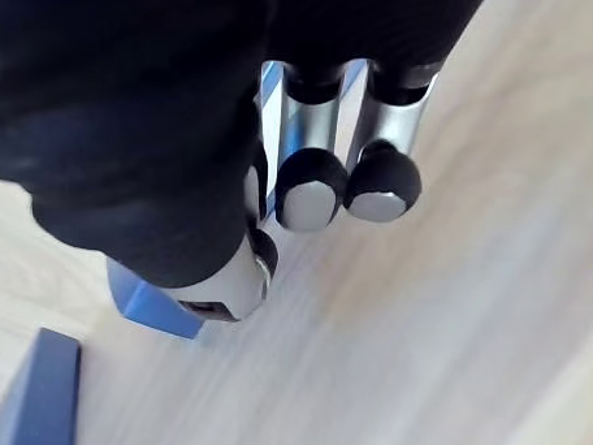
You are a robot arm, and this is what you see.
**Is the spot at pixel (438, 171) further away from the camera than the wooden cabinet shelf at (449, 379)?**
Yep.

**Which is nearer in depth, the spot at pixel (133, 269) or the spot at pixel (137, 440)?**
spot at pixel (133, 269)

**The spot at pixel (425, 115) and the spot at pixel (467, 232): which of them is farther from the lens?**
spot at pixel (425, 115)

**From where the camera stands, is the spot at pixel (53, 320) or the spot at pixel (163, 16) closer?**
spot at pixel (163, 16)

**In three-dimensional space, how far apart are the wooden cabinet shelf at (449, 379) and the spot at pixel (53, 320) in centimeters?**
38.0

